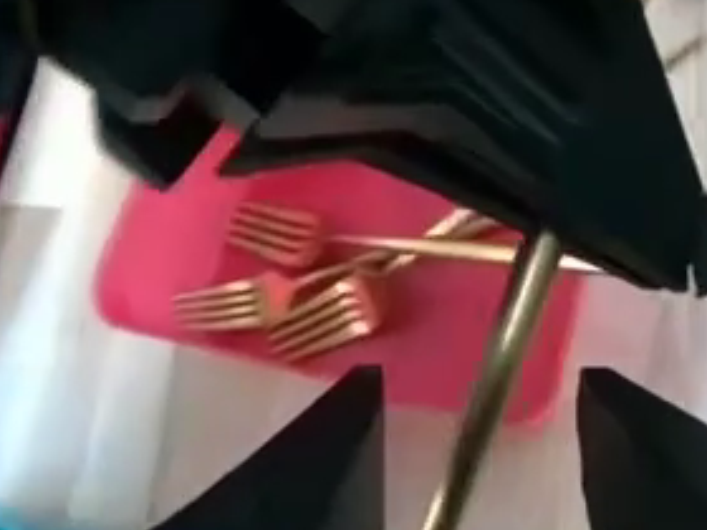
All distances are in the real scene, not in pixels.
| measured distance the spot at x=597, y=167 to the spot at x=74, y=288 | 0.34 m |
| Euclidean the spot at x=59, y=198–the spot at x=443, y=314 | 0.21 m |
| the spot at x=59, y=198 observed depth | 0.43 m |
| the spot at x=556, y=13 distance from viewpoint | 0.11 m |
| relative depth the spot at x=74, y=458 wrt the spot at x=597, y=167 | 0.27 m |
